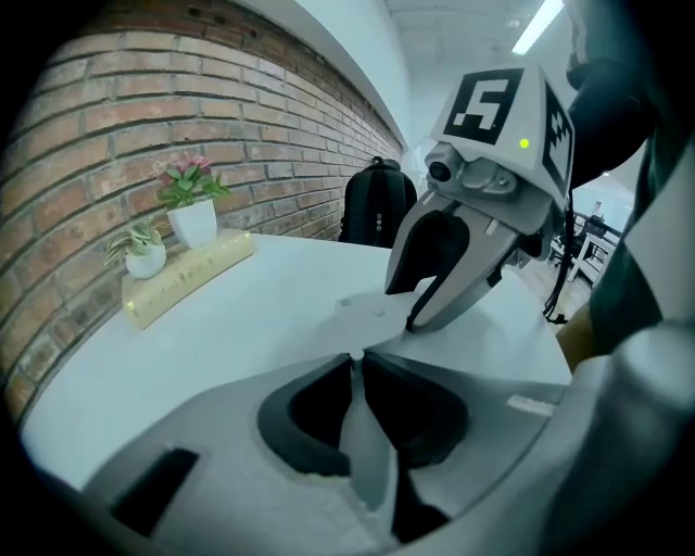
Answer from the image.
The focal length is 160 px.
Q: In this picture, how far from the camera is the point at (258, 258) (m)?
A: 0.258 m
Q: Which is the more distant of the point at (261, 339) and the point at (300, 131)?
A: the point at (300, 131)
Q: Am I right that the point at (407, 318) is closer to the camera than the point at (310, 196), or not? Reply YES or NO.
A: YES
